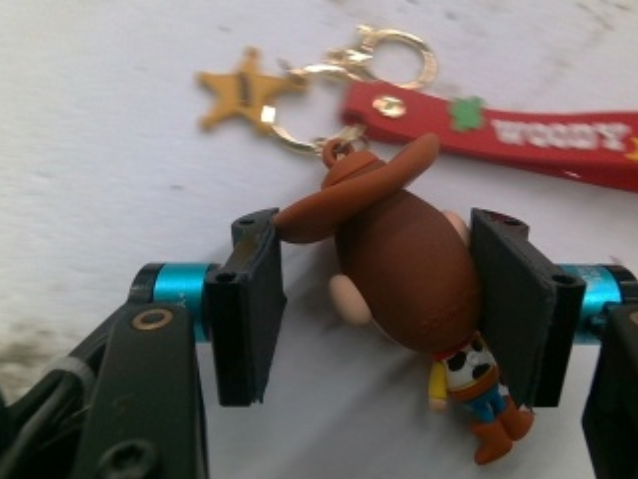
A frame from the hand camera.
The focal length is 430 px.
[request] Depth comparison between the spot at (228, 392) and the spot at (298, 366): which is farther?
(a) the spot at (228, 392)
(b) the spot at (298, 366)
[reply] b
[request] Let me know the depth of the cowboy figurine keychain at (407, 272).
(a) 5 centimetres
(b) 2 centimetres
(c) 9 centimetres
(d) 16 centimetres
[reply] c
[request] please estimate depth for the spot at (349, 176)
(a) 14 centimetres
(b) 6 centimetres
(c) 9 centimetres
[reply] c
